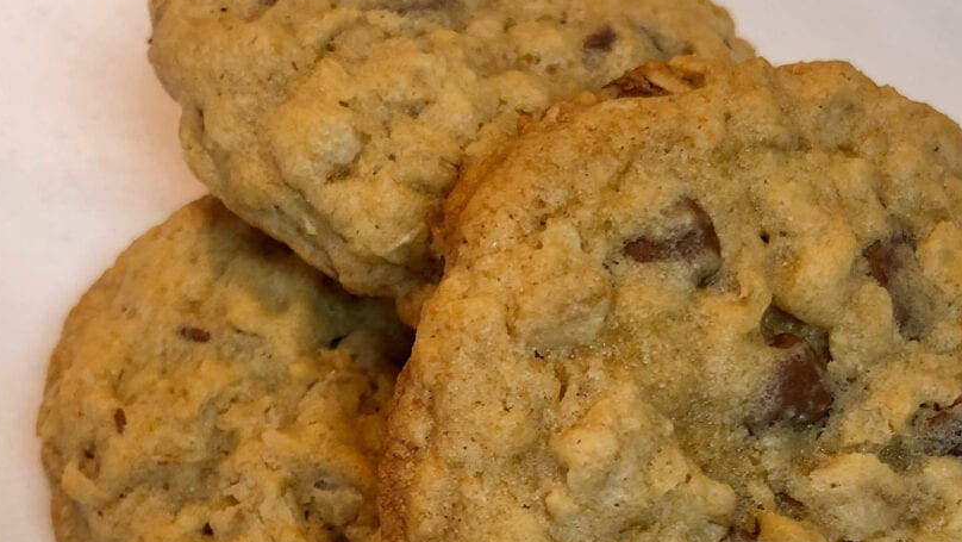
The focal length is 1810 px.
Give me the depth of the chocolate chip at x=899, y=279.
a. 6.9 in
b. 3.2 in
a
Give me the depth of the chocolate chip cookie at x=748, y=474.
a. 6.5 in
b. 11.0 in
a
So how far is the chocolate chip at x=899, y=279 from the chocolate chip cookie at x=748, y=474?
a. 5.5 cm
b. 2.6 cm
b
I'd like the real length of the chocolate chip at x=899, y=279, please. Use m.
0.010 m
